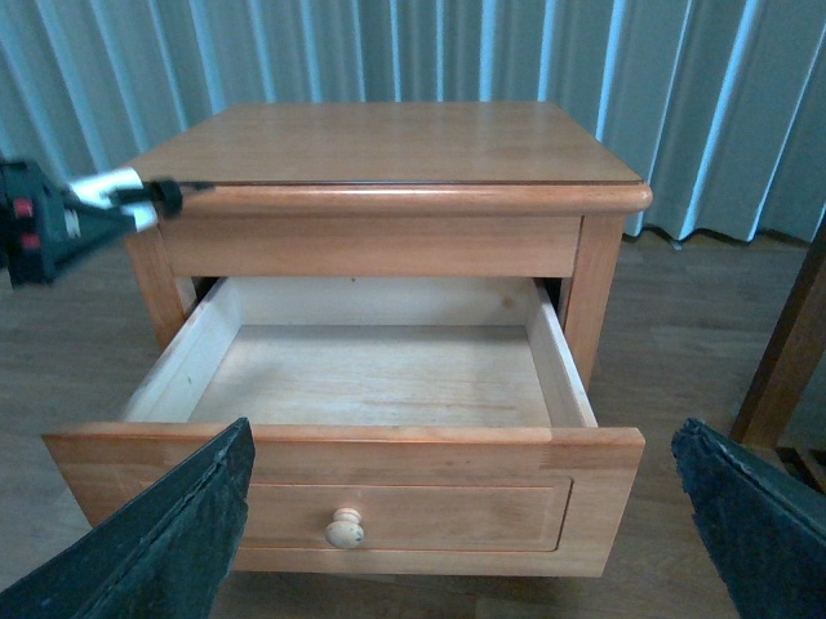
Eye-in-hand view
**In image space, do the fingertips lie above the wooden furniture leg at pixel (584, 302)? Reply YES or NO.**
NO

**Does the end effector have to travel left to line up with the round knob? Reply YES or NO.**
YES

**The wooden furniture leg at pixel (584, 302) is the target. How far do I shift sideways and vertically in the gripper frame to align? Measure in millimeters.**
right: 152, then down: 163

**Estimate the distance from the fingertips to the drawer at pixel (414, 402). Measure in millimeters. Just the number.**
394

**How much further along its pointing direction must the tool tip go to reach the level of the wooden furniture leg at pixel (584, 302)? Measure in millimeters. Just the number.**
352

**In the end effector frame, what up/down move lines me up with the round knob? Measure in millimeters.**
down: 216

